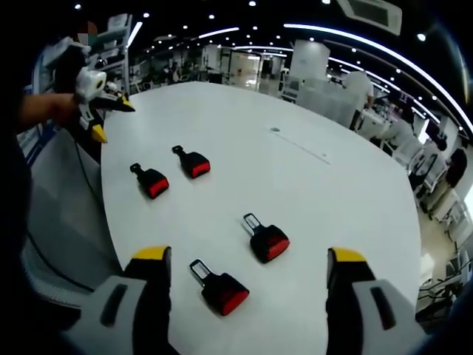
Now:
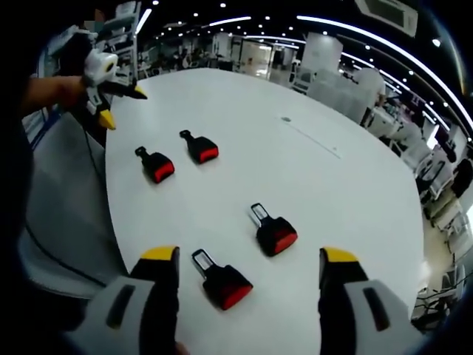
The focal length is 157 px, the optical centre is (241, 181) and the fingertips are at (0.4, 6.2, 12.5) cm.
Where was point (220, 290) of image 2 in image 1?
[219, 296]
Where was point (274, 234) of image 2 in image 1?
[267, 242]
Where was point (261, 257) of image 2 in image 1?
[256, 263]
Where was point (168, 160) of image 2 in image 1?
[162, 176]
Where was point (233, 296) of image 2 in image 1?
[231, 302]
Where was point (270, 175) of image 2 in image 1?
[261, 186]
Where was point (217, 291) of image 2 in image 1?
[216, 298]
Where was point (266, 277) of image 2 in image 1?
[261, 283]
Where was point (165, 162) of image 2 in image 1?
[159, 178]
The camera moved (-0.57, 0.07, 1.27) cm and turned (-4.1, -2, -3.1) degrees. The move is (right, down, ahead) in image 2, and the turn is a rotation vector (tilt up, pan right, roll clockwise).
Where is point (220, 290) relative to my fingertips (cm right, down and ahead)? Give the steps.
In image 1: (219, 296)
Lens distortion: too large to triangulate
Depth by eye ≈ 15.0 cm
Right of the camera ≈ -2.4 cm
Down from the camera ≈ 12.7 cm
Offset = (right, down, depth) - fingertips = (-2.4, 12.7, 15.0) - (0.4, 6.2, 12.5) = (-2.8, 6.5, 2.5) cm
Between the fingers? no
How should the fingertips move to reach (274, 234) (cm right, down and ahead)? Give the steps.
In image 1: (267, 242)
Lens distortion: small
Corrected for the turn = (267, 242) rotated by (4.1, 2, 3.1) degrees = (269, 231)
Parallax in x = 269 - 274 = -5 px, too small to triangulate
Depth by eye ≈ 20.7 cm
Right of the camera ≈ 4.7 cm
Down from the camera ≈ 7.5 cm
Offset = (right, down, depth) - fingertips = (4.7, 7.5, 20.7) - (0.4, 6.2, 12.5) = (4.3, 1.3, 8.2) cm
Between the fingers? no
